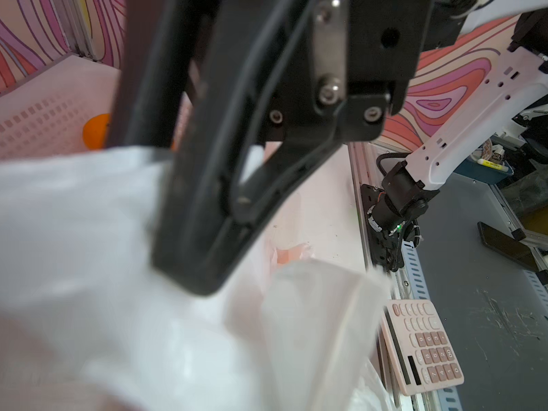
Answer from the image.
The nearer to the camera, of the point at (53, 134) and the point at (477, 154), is the point at (53, 134).
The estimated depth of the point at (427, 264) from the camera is 462 millimetres.
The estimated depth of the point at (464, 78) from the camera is 527 millimetres.
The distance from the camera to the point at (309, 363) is 73 millimetres.
